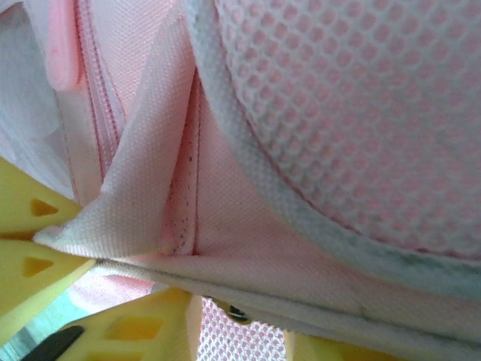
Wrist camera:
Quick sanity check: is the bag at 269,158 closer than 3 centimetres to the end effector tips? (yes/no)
no
